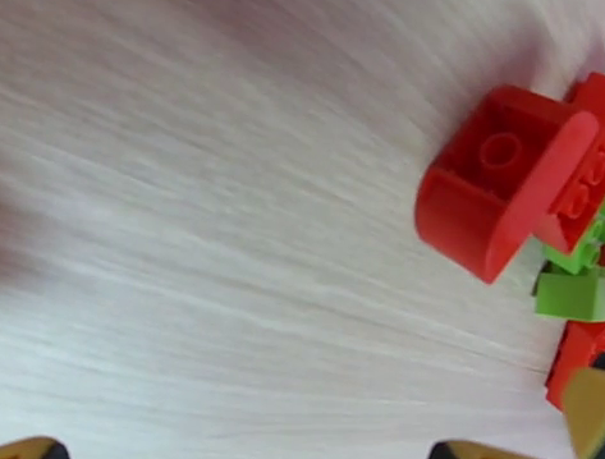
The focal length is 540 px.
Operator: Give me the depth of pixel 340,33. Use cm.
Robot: Roughly 12.3 cm.
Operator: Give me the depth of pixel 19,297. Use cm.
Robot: Roughly 10.8 cm.
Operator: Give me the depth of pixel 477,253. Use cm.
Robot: Roughly 14.3 cm.
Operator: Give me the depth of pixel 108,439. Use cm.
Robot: Roughly 13.9 cm.
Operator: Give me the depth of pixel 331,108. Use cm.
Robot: Roughly 13.1 cm.
